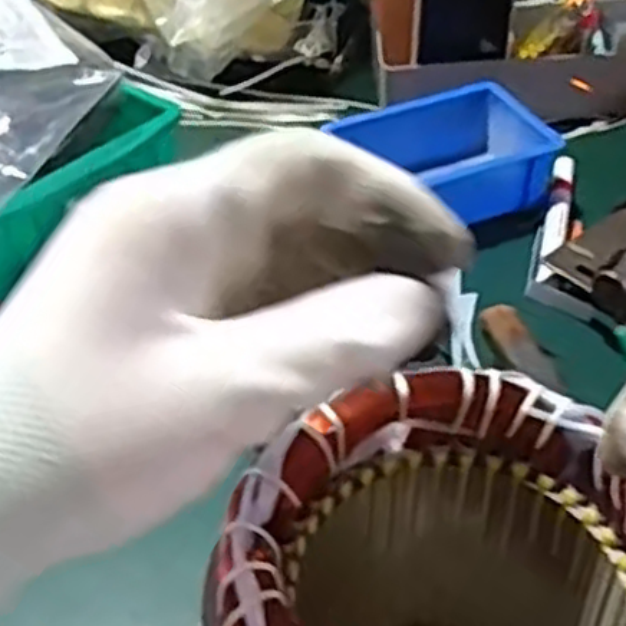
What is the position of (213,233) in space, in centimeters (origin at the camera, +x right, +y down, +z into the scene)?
(-2.3, -1.8, 21.6)

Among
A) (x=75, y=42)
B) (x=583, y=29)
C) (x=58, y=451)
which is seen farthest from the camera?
(x=583, y=29)

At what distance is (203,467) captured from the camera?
8.17 inches

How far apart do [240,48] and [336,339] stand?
2.155 feet

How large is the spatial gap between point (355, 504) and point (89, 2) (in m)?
0.601

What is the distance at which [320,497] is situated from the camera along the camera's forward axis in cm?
31.7

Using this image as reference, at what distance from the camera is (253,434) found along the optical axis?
0.692ft

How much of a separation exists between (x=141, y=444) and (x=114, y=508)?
20 mm

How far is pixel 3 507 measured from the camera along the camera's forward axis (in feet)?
0.663

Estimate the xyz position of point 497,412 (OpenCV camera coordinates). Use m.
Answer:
(0.061, 0.033, 0.317)

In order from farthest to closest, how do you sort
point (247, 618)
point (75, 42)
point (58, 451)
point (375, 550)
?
point (75, 42) > point (375, 550) > point (247, 618) > point (58, 451)

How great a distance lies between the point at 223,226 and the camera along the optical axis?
21.7 centimetres

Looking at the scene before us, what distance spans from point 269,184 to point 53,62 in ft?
1.392

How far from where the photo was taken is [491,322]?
1.914 ft

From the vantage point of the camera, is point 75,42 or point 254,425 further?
point 75,42

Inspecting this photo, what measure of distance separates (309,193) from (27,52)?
0.428 m

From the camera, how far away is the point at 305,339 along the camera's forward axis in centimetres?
21.4

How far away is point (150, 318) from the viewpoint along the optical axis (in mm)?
207

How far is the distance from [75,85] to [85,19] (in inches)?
10.21

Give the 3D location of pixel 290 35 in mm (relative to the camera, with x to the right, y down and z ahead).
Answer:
(-20, -244, 816)

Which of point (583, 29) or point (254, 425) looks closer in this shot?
point (254, 425)

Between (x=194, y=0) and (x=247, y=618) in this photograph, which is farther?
(x=194, y=0)

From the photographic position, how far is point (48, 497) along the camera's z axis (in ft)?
0.666
